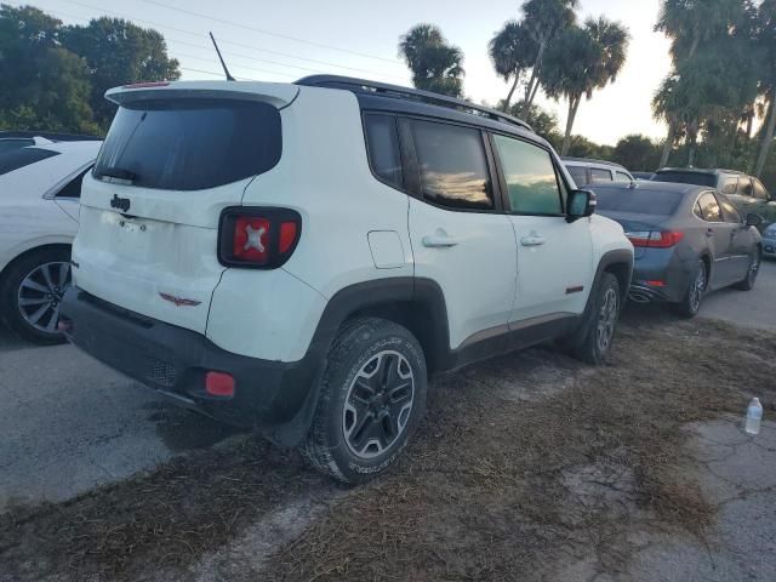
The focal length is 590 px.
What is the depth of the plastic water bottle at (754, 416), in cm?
382.6
